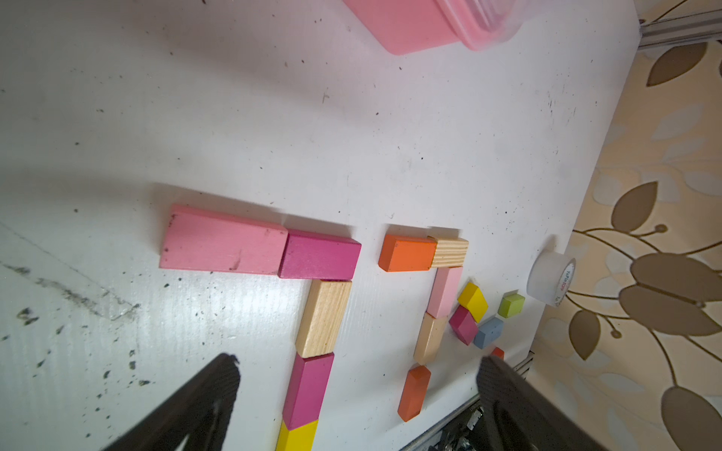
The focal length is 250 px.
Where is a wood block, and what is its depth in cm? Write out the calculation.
Location: (324, 311)
Edges: (311, 356), (332, 281)
Size in pixels = √((332 − 311)² + (356 − 281)²) = 78 px
Physical size ≈ 5.9 cm
Depth = focal length × physical size / size in pixels = 250 × 5.9 / 78 = 18.9 cm
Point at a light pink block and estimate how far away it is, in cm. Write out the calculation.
Location: (445, 290)
Edges: (438, 317), (450, 267)
Size in pixels = √((450 − 438)² + (317 − 267)²) = 51 px
Physical size ≈ 5.8 cm
Depth = focal length × physical size / size in pixels = 250 × 5.8 / 51 = 28.4 cm
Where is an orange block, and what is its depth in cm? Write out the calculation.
Location: (407, 252)
Edges: (405, 271), (409, 237)
Size in pixels = √((409 − 405)² + (271 − 237)²) = 34 px
Physical size ≈ 3.1 cm
Depth = focal length × physical size / size in pixels = 250 × 3.1 / 34 = 22.8 cm
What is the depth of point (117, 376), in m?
0.14
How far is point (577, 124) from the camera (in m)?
0.43
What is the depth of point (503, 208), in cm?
34.9
